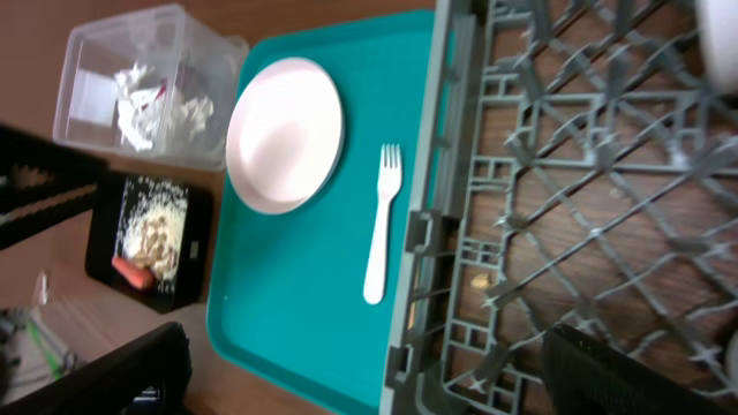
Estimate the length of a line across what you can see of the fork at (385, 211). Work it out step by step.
True size ≈ 16.2 cm
Opposite edges: (373, 304), (394, 144)
Size in pixels = √((394 − 373)² + (304 − 144)²) = 161 px
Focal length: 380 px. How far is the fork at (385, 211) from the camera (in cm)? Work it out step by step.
Distance from the camera = focal length × true size / size in pixels = 380 × 16.2 / 161 = 38.2 cm
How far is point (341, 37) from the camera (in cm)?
42.6
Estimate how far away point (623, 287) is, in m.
0.251
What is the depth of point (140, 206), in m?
0.625
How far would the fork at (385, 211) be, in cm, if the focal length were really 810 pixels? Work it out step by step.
Distance from the camera = focal length × true size / size in pixels = 810 × 16.2 / 161 = 81.5 cm
